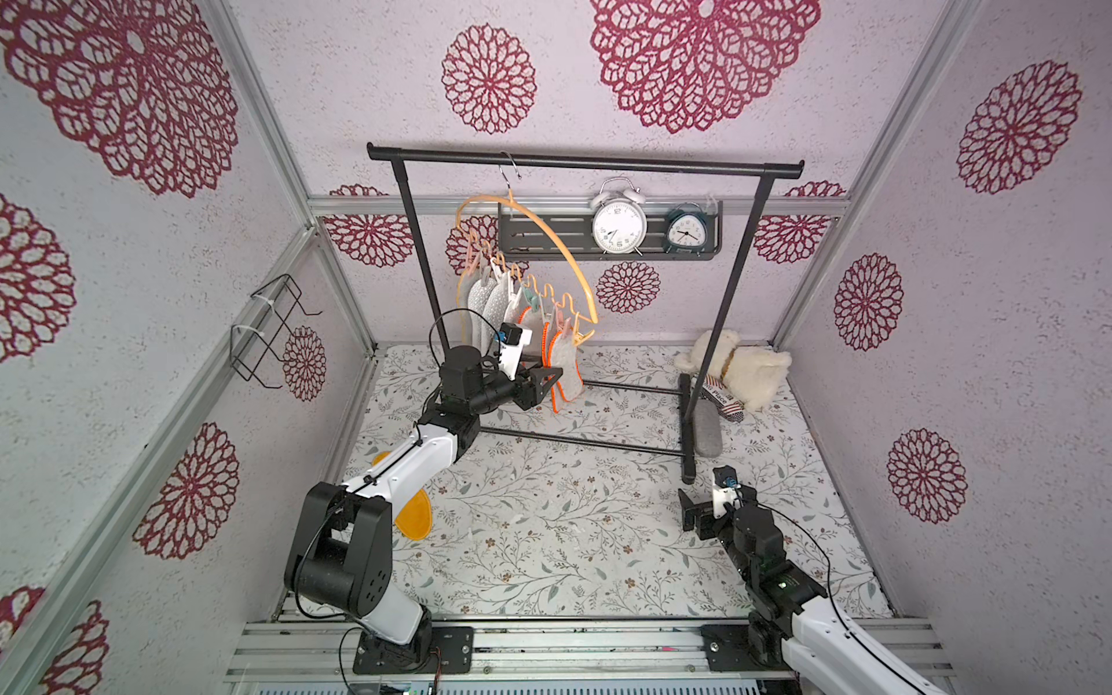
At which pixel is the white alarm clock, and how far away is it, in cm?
(619, 209), 88.7 cm
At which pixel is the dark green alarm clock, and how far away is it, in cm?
(687, 227), 91.8 cm
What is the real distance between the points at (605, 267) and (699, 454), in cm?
51.6
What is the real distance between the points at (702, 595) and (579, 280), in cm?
63.2
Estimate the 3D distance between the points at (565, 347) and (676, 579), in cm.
49.5
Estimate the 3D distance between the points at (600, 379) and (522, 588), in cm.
56.4
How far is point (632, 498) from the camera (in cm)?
94.1
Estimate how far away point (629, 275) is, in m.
1.12
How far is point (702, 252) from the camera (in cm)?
94.7
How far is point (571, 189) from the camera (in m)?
0.94
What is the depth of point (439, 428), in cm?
63.5
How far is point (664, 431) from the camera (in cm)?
105.5
